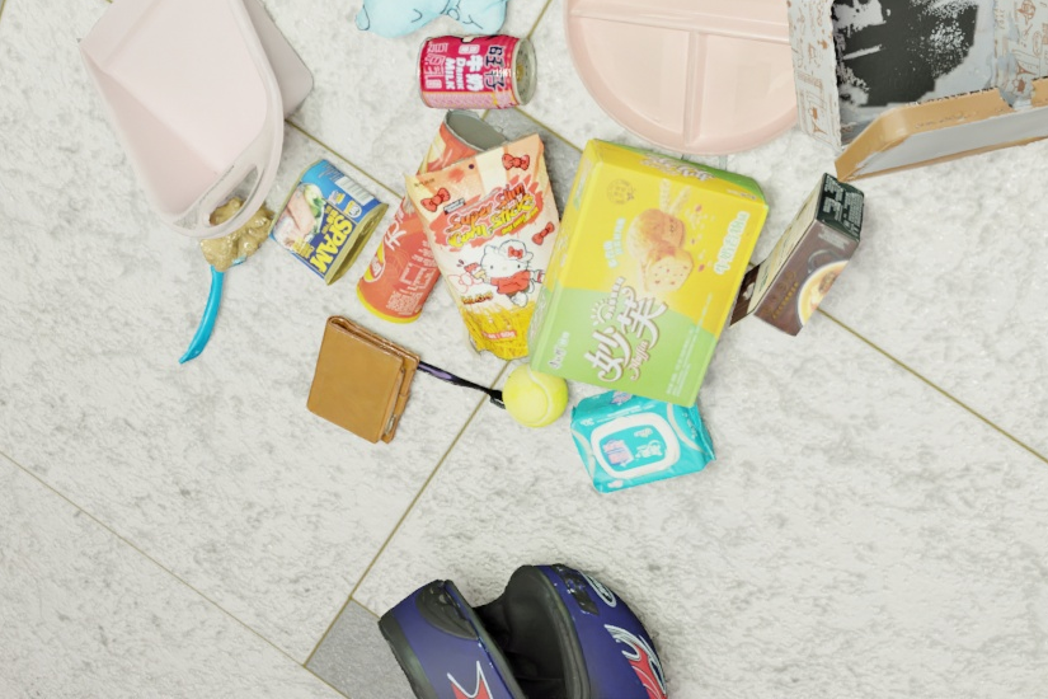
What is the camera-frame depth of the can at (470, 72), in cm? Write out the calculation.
Opposite edges: (418, 72), (536, 71)
True span across the view ≈ 10.6 cm
Span in pixels = √((536 - 418)² + (72 - 71)²) = 118 px
Focal length ≈ 1170 px
Depth = focal length · true span / span in pixels = 1170 · 10.6 / 118 = 105.1 cm
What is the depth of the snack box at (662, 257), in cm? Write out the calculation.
Opposite edges: (681, 160), (613, 389)
True span across the view ≈ 21.2 cm
Span in pixels = √((681 - 613)² + (389 - 160)²) = 239 px
Depth = focal length · true span / span in pixels = 1170 · 21.2 / 239 = 103.8 cm
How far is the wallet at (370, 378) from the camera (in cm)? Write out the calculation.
Opposite edges: (317, 359), (406, 404)
True span across the view ≈ 10.6 cm
Span in pixels = √((406 - 317)² + (404 - 359)²) = 100 px
Depth = focal length · true span / span in pixels = 1170 · 10.6 / 100 = 124.0 cm
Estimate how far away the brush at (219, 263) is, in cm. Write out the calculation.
Opposite edges: (266, 206), (180, 362)
True span across the view ≈ 19.0 cm
Span in pixels = √((266 - 180)² + (362 - 206)²) = 178 px
Depth = focal length · true span / span in pixels = 1170 · 19.0 / 178 = 124.9 cm
